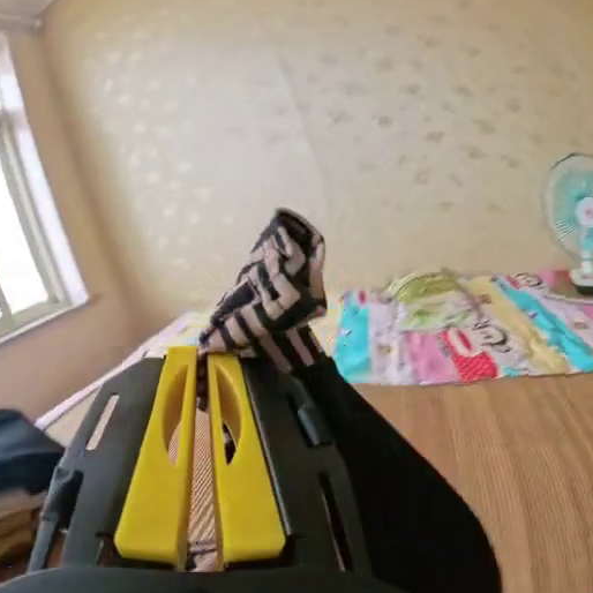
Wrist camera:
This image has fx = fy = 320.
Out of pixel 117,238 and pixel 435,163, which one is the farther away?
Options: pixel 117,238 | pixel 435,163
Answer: pixel 117,238
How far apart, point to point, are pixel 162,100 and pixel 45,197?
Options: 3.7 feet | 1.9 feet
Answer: 3.7 feet
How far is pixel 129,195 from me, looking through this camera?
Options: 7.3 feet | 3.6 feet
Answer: 7.3 feet
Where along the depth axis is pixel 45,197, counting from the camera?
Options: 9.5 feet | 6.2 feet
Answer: 6.2 feet
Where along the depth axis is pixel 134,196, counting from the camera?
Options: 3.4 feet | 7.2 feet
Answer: 7.2 feet
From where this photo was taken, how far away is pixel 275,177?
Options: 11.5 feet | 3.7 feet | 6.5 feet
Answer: 6.5 feet
